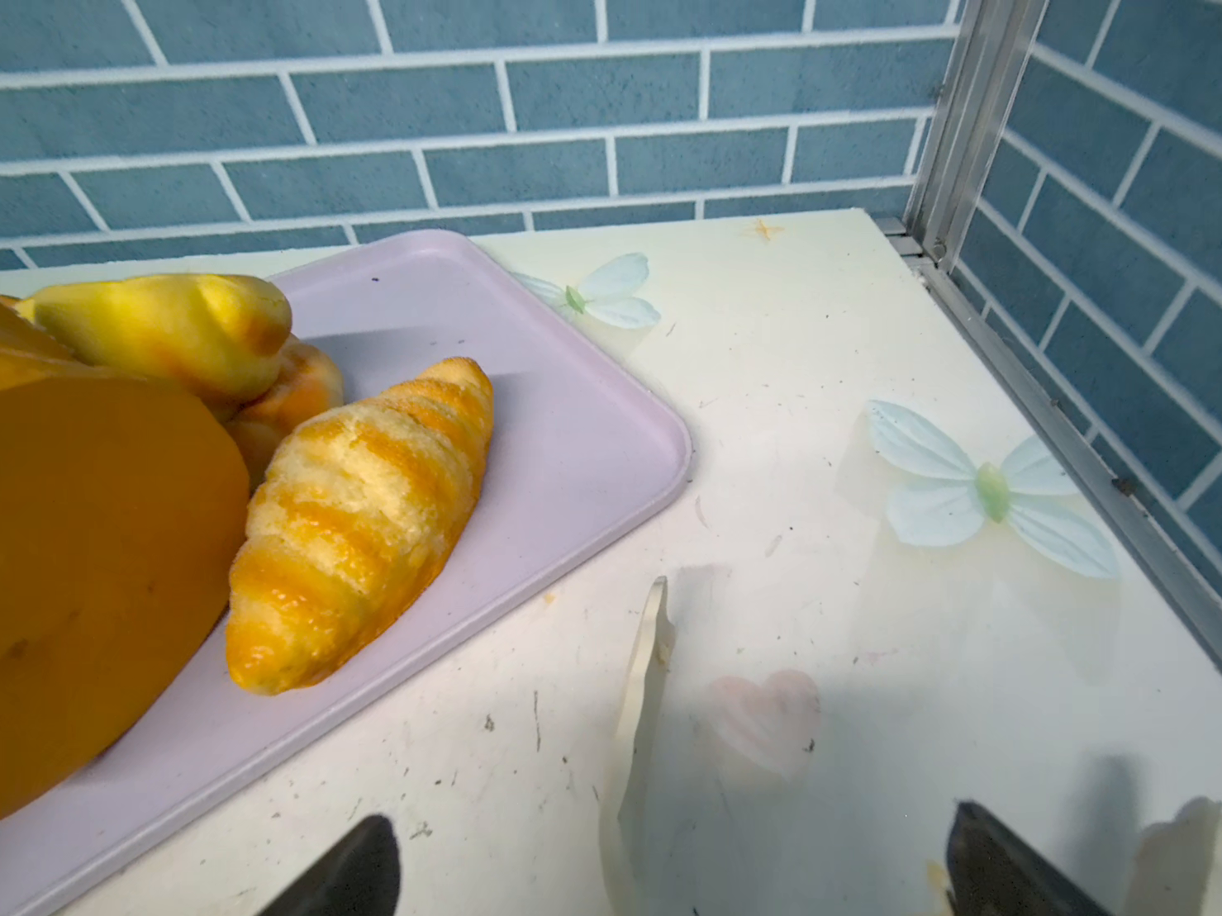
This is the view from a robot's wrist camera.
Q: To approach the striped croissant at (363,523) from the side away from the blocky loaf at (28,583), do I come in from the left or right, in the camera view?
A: right
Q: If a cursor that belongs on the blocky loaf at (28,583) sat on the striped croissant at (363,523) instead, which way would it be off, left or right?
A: right
